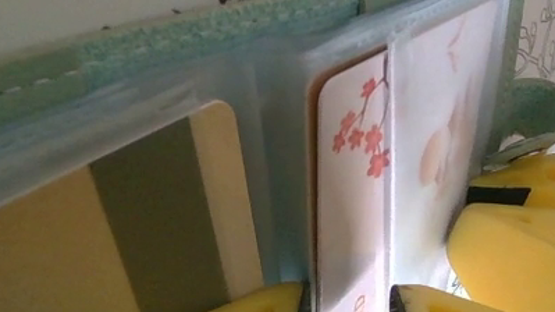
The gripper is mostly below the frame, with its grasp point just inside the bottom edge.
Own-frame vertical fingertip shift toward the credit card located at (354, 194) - Up.
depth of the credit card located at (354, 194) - 87 millimetres.
